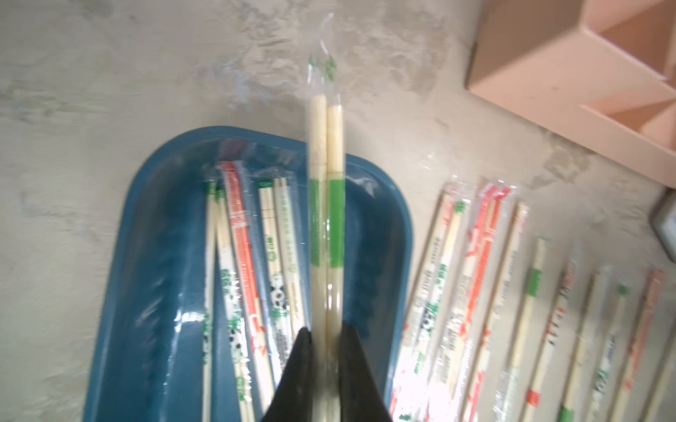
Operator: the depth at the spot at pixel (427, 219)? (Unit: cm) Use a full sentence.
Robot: In camera coordinates, the spot at pixel (427, 219) has a depth of 22.6 centimeters.
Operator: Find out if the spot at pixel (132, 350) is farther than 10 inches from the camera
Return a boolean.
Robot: False
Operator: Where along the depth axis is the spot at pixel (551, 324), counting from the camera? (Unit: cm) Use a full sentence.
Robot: The camera sees the spot at pixel (551, 324) at a depth of 26.0 centimeters.
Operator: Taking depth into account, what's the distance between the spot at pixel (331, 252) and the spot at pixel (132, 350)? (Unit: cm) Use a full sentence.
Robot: The straight-line distance between the spot at pixel (331, 252) and the spot at pixel (132, 350) is 15.9 centimeters.
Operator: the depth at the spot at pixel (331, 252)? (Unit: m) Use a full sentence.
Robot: The spot at pixel (331, 252) is at a depth of 0.099 meters.
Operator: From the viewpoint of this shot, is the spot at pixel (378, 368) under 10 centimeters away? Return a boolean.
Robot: False
